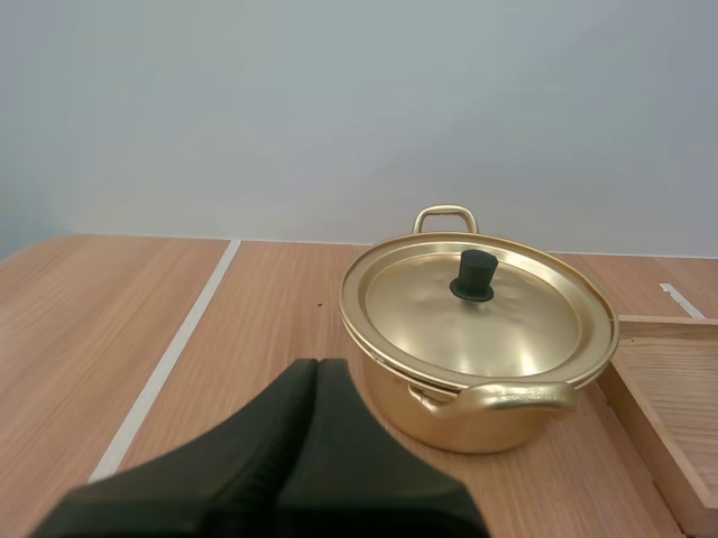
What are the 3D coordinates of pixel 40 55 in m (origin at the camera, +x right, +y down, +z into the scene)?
(-0.291, -0.190, 0.386)

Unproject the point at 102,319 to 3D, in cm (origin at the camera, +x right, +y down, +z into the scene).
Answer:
(-21.6, 4.3, 35.4)

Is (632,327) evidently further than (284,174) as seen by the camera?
No

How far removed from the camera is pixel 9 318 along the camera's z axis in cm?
34.8

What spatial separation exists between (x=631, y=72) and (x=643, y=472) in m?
0.331

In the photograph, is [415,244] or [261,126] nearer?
[415,244]

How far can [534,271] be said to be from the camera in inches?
12.14

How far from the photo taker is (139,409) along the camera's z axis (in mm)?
276

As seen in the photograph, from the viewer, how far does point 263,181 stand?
0.448m

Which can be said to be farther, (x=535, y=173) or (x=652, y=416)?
(x=535, y=173)

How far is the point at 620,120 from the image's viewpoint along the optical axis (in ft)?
1.337

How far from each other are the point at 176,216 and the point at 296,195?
0.444 ft

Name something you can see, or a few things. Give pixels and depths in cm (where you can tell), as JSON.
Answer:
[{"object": "lid", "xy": [494, 319], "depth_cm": 25.0}, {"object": "pot", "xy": [477, 418]}]

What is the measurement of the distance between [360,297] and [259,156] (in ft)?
0.753

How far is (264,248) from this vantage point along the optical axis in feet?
1.541

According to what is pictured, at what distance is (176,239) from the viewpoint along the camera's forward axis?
0.480 meters

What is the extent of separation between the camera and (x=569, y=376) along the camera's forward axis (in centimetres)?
21.2

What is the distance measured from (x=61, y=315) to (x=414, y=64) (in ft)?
1.208
